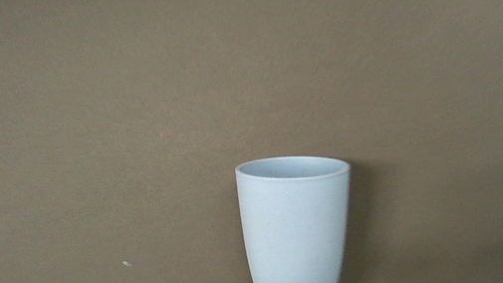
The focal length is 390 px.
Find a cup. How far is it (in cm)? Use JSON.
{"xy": [293, 196], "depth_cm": 24.2}
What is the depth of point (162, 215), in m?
0.330
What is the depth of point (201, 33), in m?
0.309
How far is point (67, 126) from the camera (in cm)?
33.4
